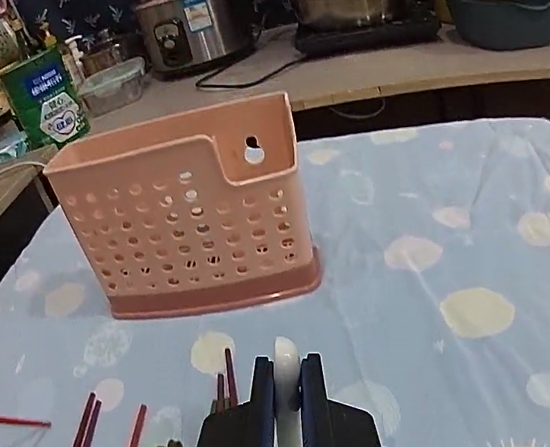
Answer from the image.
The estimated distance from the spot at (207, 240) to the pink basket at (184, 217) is 2.6 centimeters.
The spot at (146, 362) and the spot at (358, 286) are 17.4 centimeters apart.
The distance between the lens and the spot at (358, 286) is 35.8 centimeters.
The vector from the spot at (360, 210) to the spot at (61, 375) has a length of 31.0 centimeters.
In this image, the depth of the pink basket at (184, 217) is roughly 33.2 centimeters.
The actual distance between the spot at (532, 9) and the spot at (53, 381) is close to 83.4 centimeters.
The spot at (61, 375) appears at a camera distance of 34.9 centimeters.
